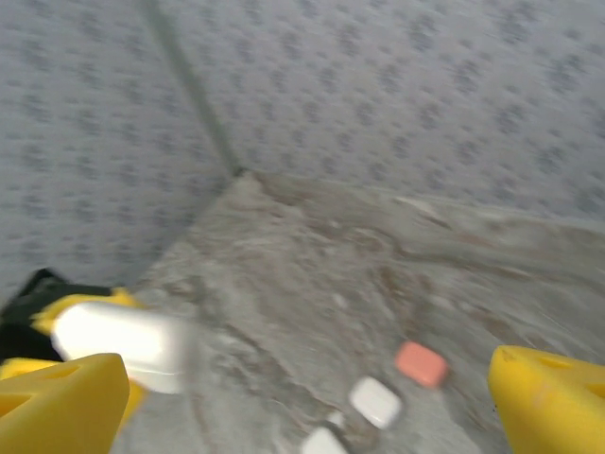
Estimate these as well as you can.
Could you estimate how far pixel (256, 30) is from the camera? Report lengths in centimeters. 65.4 centimeters.
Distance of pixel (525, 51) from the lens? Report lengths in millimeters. 450 millimeters or so.
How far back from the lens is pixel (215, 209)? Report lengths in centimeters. 88.1 centimeters or so.
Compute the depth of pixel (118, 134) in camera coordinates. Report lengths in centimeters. 75.4 centimeters from the camera.
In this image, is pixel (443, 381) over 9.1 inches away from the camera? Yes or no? yes
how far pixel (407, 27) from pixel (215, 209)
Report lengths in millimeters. It comes to 567 millimeters.
